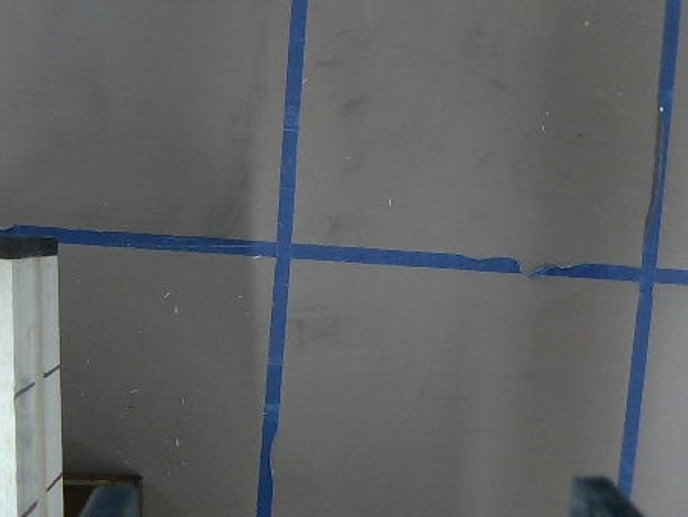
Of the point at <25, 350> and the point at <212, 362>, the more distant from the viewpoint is the point at <212, 362>.
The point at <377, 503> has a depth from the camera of 48.0 centimeters.
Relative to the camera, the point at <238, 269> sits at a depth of 45.6 centimeters.
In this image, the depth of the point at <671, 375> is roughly 48.8 centimeters.
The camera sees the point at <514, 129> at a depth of 46.1 centimeters.
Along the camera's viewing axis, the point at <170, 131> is 44.3 centimeters out.
